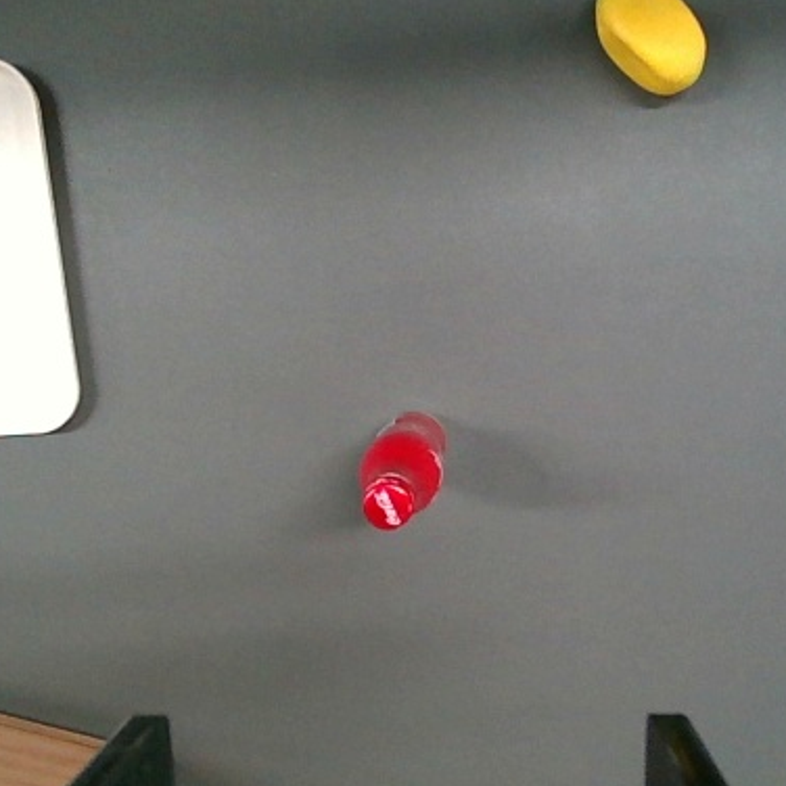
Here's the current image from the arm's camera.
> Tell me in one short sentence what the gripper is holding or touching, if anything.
The gripper isn't holding anything.
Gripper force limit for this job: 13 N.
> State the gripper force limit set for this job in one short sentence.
The gripper force limit is 13 N.
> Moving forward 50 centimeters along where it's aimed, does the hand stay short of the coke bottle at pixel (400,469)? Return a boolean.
false
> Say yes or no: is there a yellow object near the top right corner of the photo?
Yes, there is.
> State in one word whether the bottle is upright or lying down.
Upright
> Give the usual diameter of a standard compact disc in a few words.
About 12 centimetres
